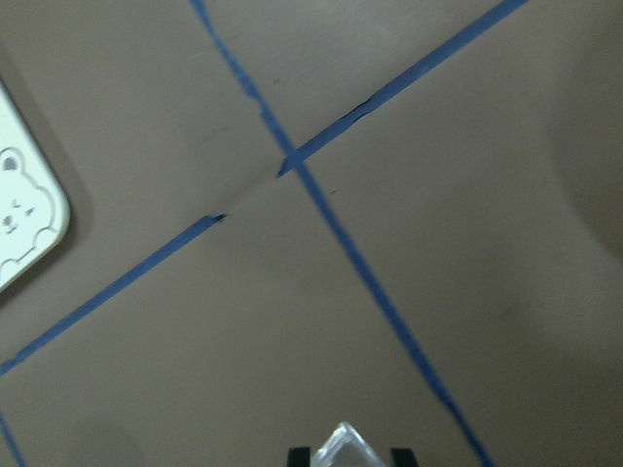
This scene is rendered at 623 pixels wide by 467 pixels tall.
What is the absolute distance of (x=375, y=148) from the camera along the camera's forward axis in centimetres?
32.0

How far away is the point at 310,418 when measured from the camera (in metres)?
0.343

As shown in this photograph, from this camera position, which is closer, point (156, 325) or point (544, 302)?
point (544, 302)

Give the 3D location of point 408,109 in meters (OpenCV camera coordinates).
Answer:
(0.066, -0.085, 0.312)

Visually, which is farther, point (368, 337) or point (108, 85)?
point (108, 85)

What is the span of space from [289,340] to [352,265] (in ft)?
0.253

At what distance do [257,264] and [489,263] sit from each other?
0.168 meters

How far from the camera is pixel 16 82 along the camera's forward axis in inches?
16.24

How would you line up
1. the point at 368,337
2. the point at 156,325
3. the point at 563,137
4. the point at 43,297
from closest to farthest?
1. the point at 563,137
2. the point at 368,337
3. the point at 156,325
4. the point at 43,297

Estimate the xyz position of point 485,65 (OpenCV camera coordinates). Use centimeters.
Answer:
(11.4, -11.0, 29.7)

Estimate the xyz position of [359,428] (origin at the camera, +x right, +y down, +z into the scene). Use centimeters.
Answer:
(3.5, 14.5, 33.2)

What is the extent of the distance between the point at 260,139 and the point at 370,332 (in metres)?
0.166

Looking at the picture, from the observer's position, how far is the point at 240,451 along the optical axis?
361 mm

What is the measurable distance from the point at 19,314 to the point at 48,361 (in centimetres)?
5.3

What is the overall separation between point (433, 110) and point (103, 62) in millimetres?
279

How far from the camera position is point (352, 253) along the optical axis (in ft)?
1.075

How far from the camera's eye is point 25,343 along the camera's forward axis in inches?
16.61

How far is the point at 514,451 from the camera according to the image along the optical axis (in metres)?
0.301

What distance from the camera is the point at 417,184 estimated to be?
31.2cm

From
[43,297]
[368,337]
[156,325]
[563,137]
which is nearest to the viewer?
[563,137]

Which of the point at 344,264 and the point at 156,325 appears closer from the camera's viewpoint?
the point at 344,264

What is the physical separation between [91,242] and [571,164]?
37.8cm

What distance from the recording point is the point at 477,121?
0.982 ft
